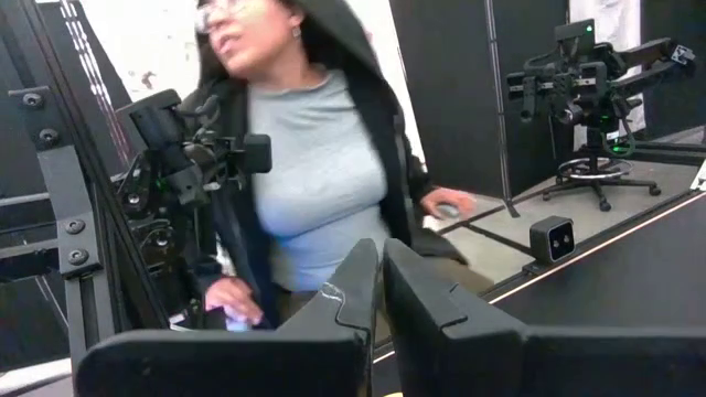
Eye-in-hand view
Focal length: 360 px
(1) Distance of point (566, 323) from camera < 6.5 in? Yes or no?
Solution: no
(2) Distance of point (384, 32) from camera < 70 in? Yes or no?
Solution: no
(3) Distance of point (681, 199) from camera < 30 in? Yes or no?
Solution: yes
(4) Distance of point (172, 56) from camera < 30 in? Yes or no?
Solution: no
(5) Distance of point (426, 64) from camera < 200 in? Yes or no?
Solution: yes
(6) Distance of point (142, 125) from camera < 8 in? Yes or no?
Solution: no
